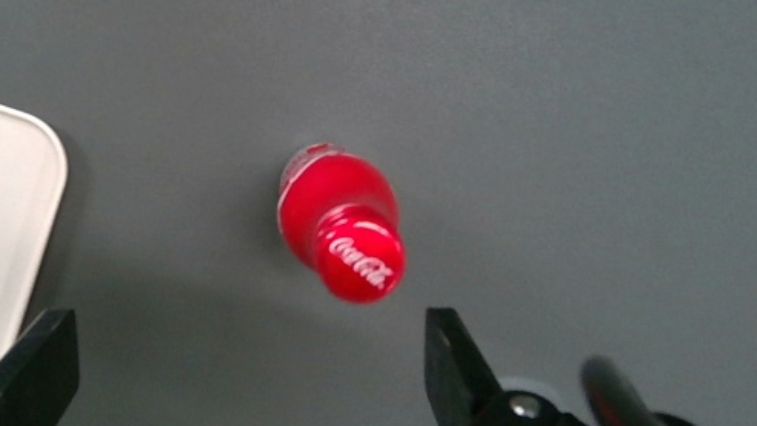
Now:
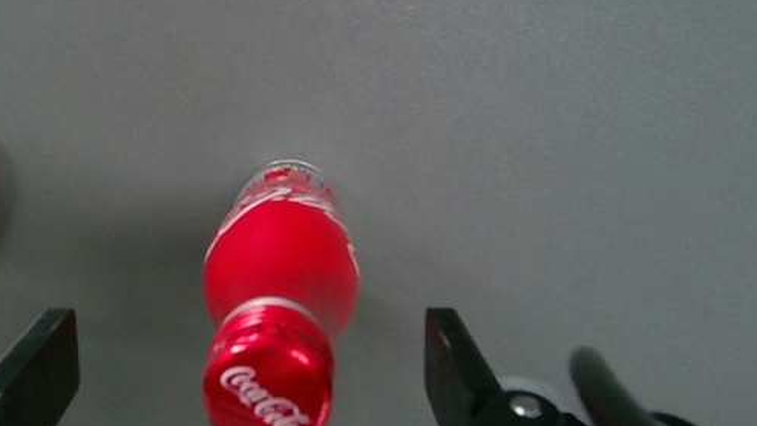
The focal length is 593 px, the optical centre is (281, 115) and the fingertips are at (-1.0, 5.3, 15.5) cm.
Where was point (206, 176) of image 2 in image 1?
[253, 159]
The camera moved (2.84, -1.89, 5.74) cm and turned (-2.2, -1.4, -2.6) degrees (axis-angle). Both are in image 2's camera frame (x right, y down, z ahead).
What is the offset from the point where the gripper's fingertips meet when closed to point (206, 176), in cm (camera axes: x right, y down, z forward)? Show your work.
In image 1: (253, 159)
Lens distortion: small
With the camera's turn undone = (253, 159) rotated by (2.2, 1.4, 2.6) degrees = (266, 135)
Parallax in x = 266 - 206 = 60 px
Pixels from centre = 266 - 281 = -15 px
Depth = (focal length × move right - pixels from centre × move ahead) / parallax = (593 × 2.84 - (-15) × 5.74) / 60 = (1684.12 - (-86.1)) / 60 = 1770.22 / 60 = 29.5 cm
Right of the camera = (x - centre x) × depth / focal length = (206 - 281) × 29.5 / 593 = -3.7 cm
Down from the camera = (y - centre y) × depth / focal length = (176 - 115) × 29.5 / 593 = 3.0 cm
Offset = (right, down, depth) - fingertips = (-3.7, 3.0, 29.5) - (-1.0, 5.3, 15.5) = (-2.7, -2.3, 14.0) cm
Between the fingers? no
